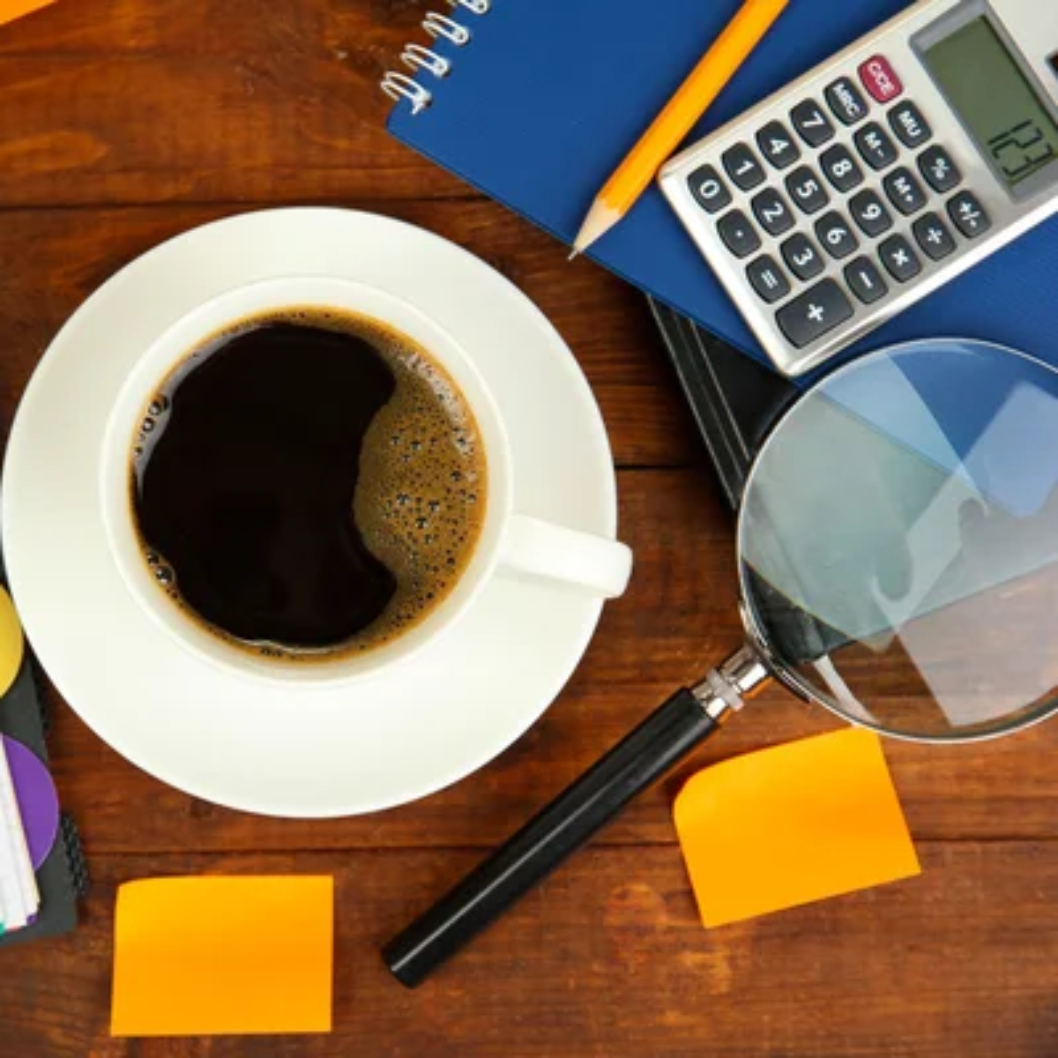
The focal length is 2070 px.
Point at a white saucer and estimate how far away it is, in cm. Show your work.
Pixel: (249, 712)
Opposite edges: (218, 802), (403, 226)
Apparent size = sqrt((403 - 218)^2 + (802 - 226)^2) = 605 px
Physical size ≈ 13.8 cm
Depth = focal length * physical size / apparent size = 2070 * 13.8 / 605 = 47.2 cm
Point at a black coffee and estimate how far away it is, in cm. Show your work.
Pixel: (308, 485)
Opposite edges: (133, 466), (482, 501)
Apparent size = sqrt((482 - 133)^2 + (501 - 466)^2) = 351 px
Physical size ≈ 8.0 cm
Depth = focal length * physical size / apparent size = 2070 * 8.0 / 351 = 47.2 cm
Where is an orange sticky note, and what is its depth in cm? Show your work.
Pixel: (792, 826)
Opposite edges: (683, 855), (897, 800)
Apparent size = sqrt((897 - 683)^2 + (855 - 800)^2) = 221 px
Physical size ≈ 5.4 cm
Depth = focal length * physical size / apparent size = 2070 * 5.4 / 221 = 50.6 cm
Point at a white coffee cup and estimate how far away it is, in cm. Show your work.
Pixel: (498, 525)
Opposite edges: (112, 413), (625, 572)
Apparent size = sqrt((625 - 112)^2 + (572 - 413)^2) = 537 px
Physical size ≈ 11.3 cm
Depth = focal length * physical size / apparent size = 2070 * 11.3 / 537 = 43.6 cm
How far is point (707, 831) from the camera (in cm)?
50.5
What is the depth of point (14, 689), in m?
0.494
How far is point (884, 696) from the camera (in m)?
0.478
